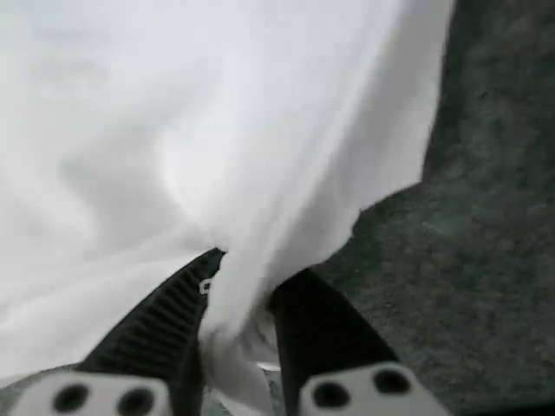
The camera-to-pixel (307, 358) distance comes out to 8.5 cm.
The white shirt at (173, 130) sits 11.1 cm from the camera.
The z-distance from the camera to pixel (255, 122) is 10.6 cm.
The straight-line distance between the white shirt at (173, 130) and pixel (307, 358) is 6.9 cm.
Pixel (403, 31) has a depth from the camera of 8.7 cm.
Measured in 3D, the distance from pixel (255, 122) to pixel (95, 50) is 4.3 cm.
